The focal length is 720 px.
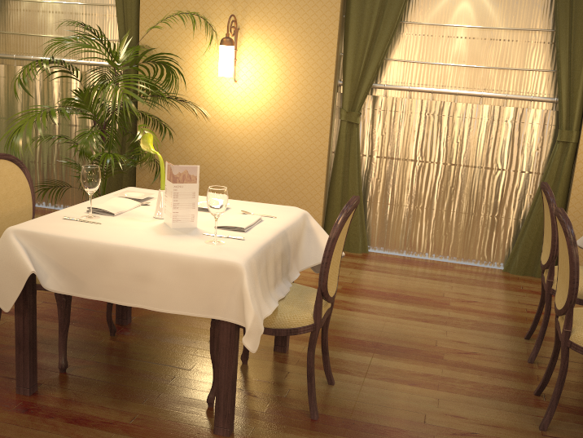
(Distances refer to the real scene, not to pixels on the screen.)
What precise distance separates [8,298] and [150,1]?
143 inches

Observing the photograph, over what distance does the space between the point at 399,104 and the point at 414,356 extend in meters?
2.48

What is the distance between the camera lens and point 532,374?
3750 mm

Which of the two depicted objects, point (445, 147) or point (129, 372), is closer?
point (129, 372)

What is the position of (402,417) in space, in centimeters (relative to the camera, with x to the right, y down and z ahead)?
(49, 88, 319)

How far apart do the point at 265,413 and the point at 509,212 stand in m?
3.24

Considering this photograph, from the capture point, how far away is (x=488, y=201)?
18.7 feet

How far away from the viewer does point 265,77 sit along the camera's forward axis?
5748mm

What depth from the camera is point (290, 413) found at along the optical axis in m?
3.13

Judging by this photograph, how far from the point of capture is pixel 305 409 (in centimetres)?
319

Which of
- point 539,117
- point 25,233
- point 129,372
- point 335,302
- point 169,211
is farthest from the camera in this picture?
point 539,117

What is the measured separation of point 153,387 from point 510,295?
9.23 ft

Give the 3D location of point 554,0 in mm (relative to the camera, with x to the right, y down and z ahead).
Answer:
(1920, -1596, 5352)

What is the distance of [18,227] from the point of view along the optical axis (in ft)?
9.57

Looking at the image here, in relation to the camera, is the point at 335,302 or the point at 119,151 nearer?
the point at 335,302

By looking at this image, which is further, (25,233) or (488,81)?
(488,81)

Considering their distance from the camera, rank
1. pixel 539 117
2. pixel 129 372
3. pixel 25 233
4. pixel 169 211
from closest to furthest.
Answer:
pixel 25 233 < pixel 169 211 < pixel 129 372 < pixel 539 117

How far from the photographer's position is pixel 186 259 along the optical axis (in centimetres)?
274

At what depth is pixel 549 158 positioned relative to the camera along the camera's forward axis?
5.52 m

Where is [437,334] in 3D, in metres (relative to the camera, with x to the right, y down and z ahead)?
(0.85, 0.67, 4.22)

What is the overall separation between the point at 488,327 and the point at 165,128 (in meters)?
2.97

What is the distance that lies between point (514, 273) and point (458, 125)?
1224mm

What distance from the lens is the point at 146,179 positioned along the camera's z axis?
6.17 metres
